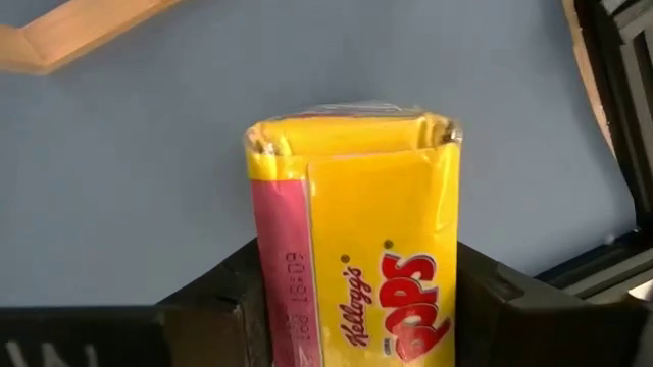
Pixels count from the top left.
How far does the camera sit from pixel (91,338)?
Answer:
Approx. 3.5 cm.
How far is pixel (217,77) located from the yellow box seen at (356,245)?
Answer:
Approx. 15.0 cm.
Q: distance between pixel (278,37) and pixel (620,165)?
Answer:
Approx. 22.5 cm.
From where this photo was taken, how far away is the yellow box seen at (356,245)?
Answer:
Approx. 6.4 cm.
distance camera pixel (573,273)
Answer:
Approx. 21.5 cm.
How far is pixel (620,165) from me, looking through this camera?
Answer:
Approx. 20.8 cm.
